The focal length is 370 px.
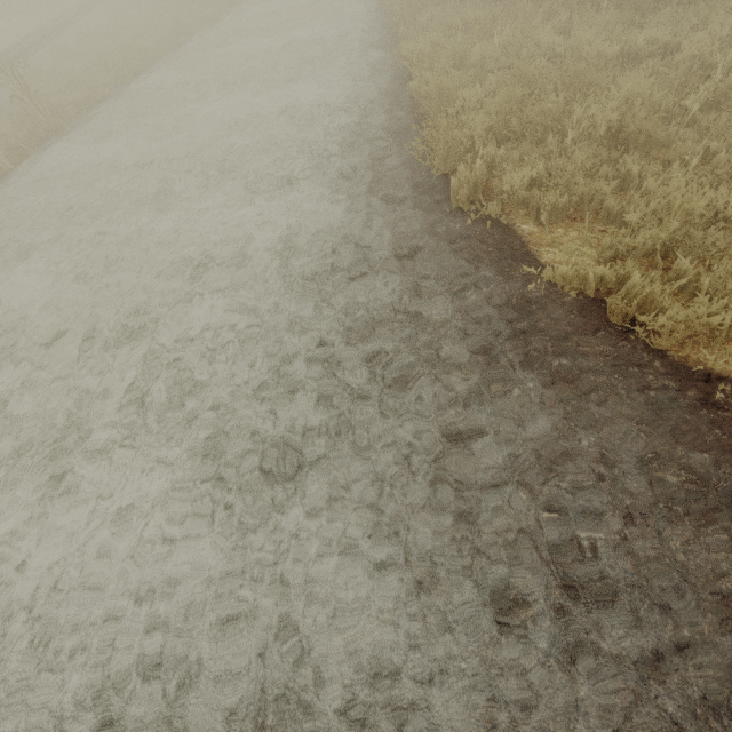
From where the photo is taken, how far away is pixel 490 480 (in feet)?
9.64

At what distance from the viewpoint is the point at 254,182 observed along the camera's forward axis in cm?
673

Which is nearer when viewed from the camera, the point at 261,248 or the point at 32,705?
the point at 32,705

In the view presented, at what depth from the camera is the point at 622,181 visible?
437 cm

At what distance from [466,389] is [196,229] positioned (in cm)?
538

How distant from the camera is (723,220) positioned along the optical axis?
12.2ft

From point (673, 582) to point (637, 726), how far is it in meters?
0.83

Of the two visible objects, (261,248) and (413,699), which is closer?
(413,699)

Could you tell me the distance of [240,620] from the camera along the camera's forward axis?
9.15 feet

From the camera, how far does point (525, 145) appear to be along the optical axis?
4.61m

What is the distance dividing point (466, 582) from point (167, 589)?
242cm

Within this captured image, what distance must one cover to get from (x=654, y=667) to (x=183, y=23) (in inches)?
874

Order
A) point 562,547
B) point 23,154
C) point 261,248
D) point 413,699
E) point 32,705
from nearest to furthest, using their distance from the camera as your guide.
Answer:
point 413,699
point 562,547
point 32,705
point 261,248
point 23,154

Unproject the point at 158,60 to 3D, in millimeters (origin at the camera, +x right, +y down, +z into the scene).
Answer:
(-7577, -11168, 13359)

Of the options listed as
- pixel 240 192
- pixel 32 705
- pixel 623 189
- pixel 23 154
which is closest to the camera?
pixel 32 705

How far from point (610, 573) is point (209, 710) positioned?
2886 mm

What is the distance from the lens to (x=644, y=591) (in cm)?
236

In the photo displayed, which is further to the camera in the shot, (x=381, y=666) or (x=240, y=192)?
(x=240, y=192)

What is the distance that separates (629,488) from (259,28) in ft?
59.8

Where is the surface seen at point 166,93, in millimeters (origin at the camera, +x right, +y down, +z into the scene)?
(-6075, -8303, 11141)

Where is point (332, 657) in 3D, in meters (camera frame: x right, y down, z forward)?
(-0.23, 2.02, 2.54)

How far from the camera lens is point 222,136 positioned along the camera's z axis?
841cm

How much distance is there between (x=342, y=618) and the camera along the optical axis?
2.65 meters
